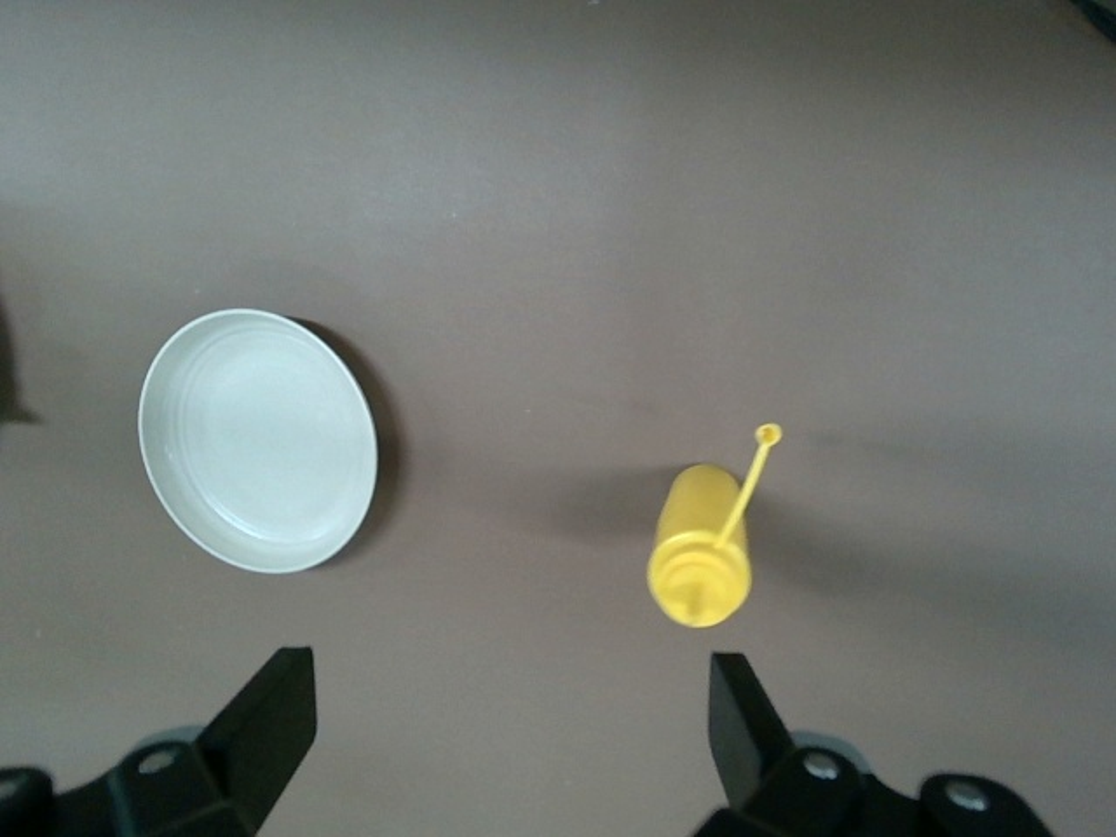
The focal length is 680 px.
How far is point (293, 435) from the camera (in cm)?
50.9
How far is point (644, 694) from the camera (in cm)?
49.2
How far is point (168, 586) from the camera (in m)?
0.568
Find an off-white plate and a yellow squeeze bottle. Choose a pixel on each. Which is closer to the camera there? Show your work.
Off-white plate: at (257, 435), depth ≈ 51.5 cm
Yellow squeeze bottle: at (700, 571), depth ≈ 30.9 cm
Comparison: 30.9 < 51.5
Answer: yellow squeeze bottle
